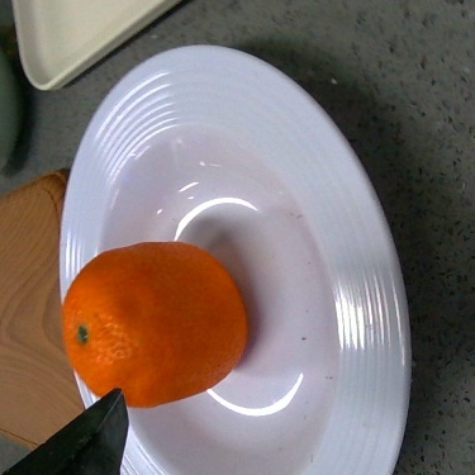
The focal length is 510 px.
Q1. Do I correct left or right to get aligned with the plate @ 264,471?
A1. left

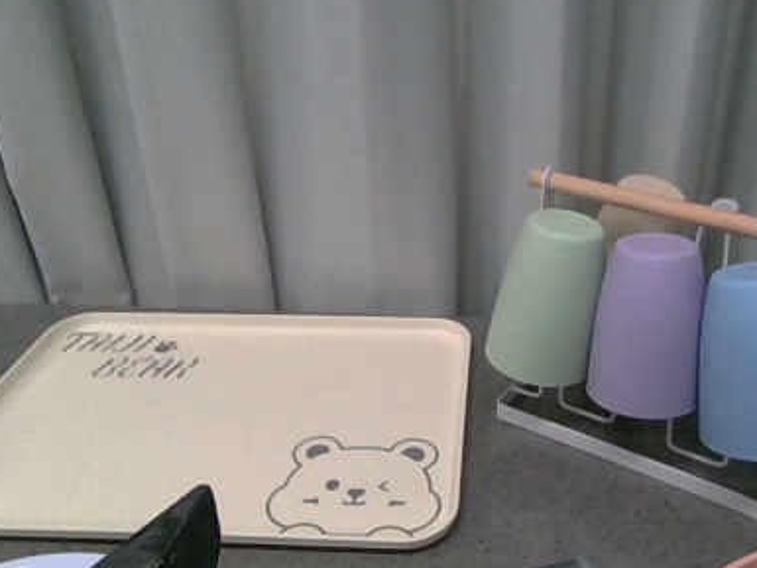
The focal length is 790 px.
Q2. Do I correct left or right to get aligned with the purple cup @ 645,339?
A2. right

